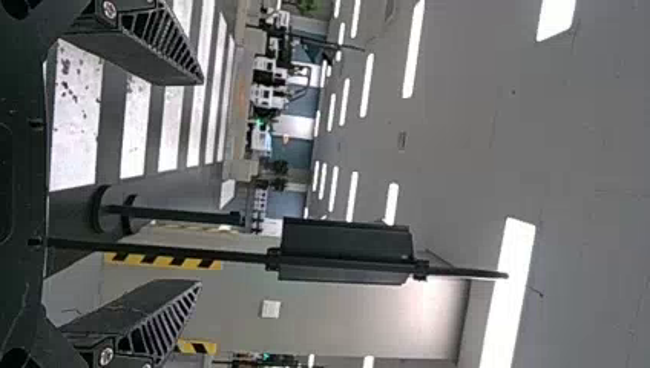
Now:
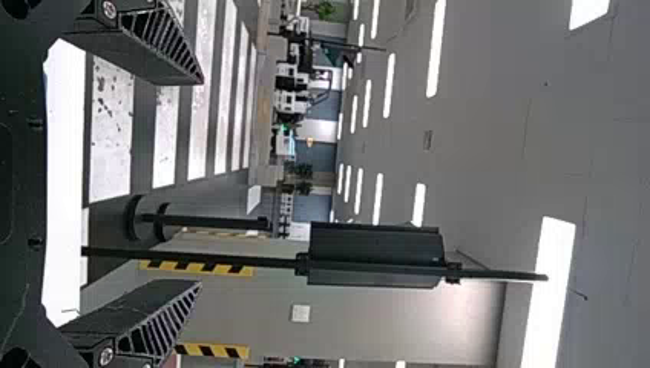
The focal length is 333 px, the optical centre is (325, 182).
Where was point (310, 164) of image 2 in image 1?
[285, 161]
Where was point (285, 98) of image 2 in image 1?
[263, 93]
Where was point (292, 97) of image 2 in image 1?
[269, 92]
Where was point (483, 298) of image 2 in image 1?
[448, 295]
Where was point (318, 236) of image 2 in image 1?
[290, 232]
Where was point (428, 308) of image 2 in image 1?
[396, 305]
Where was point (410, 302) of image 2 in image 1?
[378, 298]
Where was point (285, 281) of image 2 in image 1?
[256, 276]
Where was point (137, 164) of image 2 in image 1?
[103, 153]
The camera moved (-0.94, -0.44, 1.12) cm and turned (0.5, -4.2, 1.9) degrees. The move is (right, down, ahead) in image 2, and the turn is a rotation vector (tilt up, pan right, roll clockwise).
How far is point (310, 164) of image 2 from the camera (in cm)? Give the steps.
Match in image 1: (285, 161)
Lens distortion: small
With the camera's turn undone = (285, 161) rotated by (-0.5, 4.2, -1.9) degrees = (309, 165)
Parallax in x = 309 - 310 = -1 px, too small to triangulate
Depth by eye ~ 923.1 cm
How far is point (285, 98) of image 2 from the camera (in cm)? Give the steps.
Match in image 1: (263, 93)
Lens distortion: small
With the camera's turn undone = (263, 93) rotated by (-0.5, 4.2, -1.9) degrees = (285, 99)
Parallax in y = 99 - 98 = 1 px, too small to triangulate
Depth by eye ~ 798.5 cm
